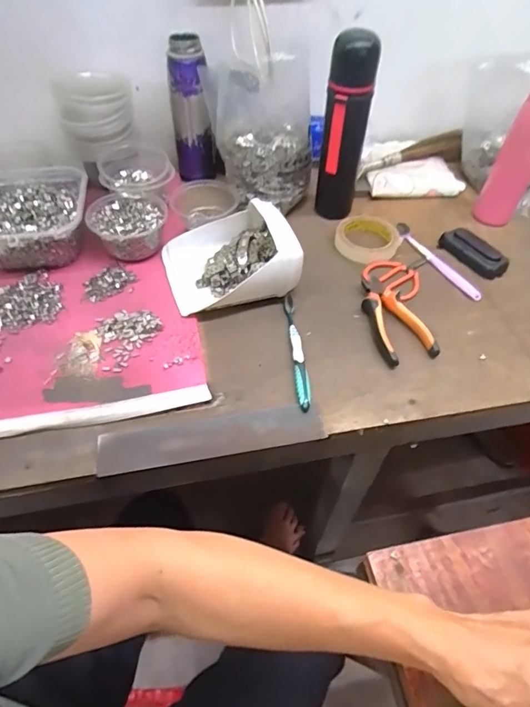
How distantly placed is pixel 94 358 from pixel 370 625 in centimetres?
41.4

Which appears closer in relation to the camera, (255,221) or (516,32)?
(255,221)

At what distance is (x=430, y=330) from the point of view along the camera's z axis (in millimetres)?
592

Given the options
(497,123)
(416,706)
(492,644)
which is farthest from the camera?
(497,123)

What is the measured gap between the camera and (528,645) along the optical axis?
0.297m

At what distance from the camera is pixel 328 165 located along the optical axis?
2.181 feet

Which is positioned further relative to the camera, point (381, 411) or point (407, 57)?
point (407, 57)

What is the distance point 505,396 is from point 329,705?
0.792 meters

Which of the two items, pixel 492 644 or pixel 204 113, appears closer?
pixel 492 644

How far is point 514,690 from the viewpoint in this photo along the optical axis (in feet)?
0.916

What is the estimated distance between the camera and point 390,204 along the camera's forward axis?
0.784 meters

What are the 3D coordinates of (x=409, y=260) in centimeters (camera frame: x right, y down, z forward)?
(22.5, -14.4, 68.7)

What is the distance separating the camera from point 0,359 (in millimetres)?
538

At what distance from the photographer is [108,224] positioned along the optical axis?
633 mm

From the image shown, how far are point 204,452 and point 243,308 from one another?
0.725ft

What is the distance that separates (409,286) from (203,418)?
357 mm

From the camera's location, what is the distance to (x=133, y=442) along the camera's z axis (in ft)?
1.567

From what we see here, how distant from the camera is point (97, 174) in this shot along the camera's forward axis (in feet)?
2.351

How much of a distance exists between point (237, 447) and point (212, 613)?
18.5cm

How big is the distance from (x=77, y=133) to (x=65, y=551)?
0.631 meters

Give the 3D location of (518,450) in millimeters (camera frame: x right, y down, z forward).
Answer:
(692, 265, 1203)

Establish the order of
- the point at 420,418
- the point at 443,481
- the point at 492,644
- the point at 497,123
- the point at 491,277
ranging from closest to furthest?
the point at 492,644 → the point at 420,418 → the point at 491,277 → the point at 497,123 → the point at 443,481

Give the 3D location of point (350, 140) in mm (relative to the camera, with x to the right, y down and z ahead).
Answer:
(127, -315, 651)
